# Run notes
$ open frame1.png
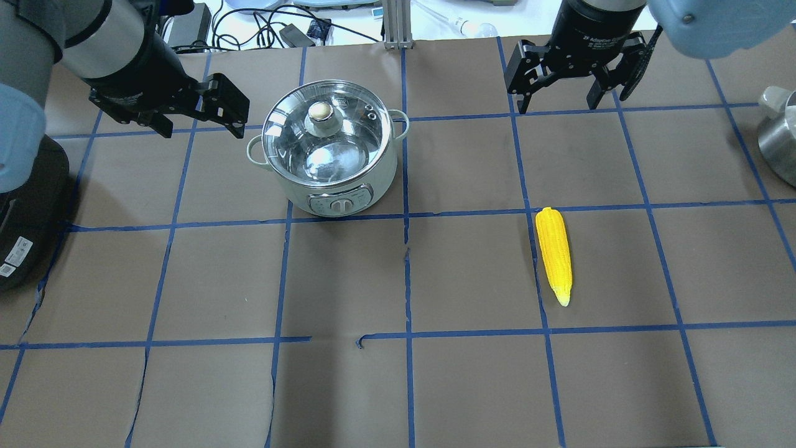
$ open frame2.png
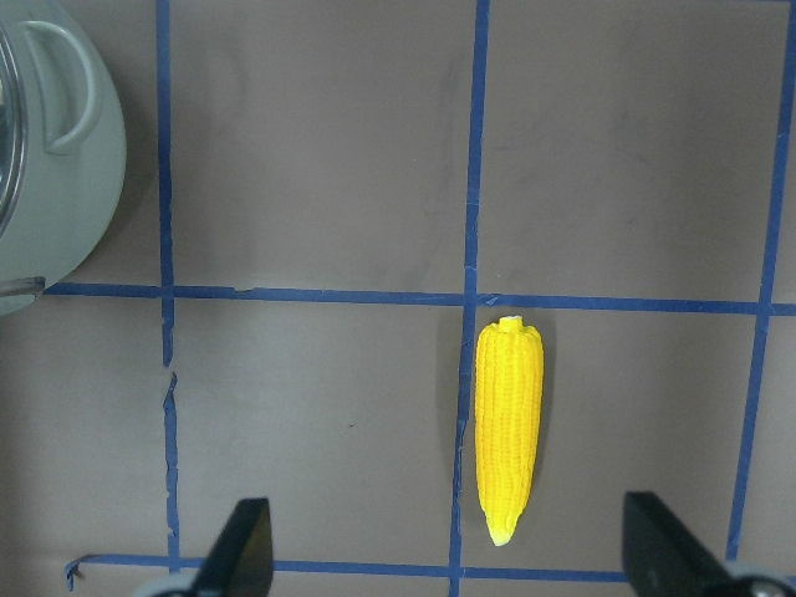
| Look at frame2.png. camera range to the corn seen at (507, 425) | 42.9 centimetres. |
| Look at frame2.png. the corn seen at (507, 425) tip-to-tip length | 18.1 centimetres. |
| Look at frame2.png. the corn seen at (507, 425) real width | 5.0 centimetres. |
